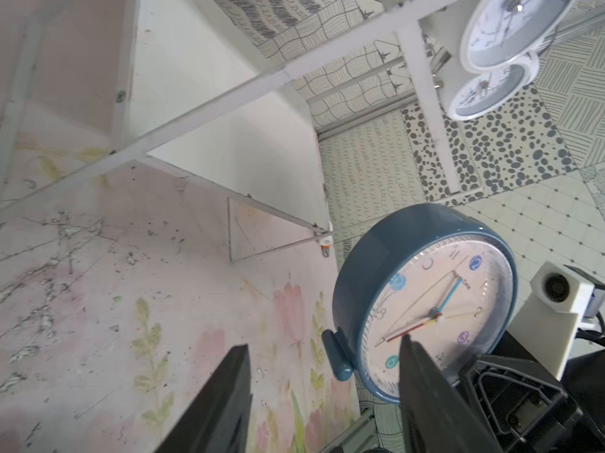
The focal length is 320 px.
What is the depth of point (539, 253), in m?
0.719
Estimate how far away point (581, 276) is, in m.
0.264
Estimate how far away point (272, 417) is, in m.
0.462
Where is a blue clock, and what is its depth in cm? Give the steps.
Pixel: (426, 280)
Edges: (378, 397), (461, 214)
Span in the image = sqrt((461 - 378)^2 + (397 - 214)^2) = 201 px
Actual span: about 12.0 cm
Depth = focal length * actual span / span in the image = 320 * 12.0 / 201 = 19.1 cm
